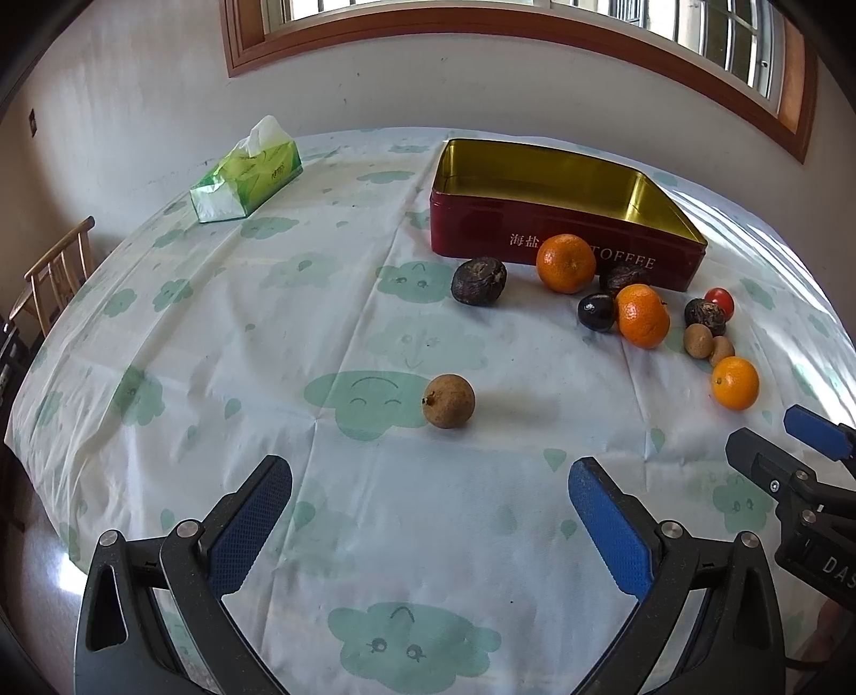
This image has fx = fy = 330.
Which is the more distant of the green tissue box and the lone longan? The green tissue box
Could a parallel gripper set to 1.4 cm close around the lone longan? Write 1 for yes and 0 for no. 0
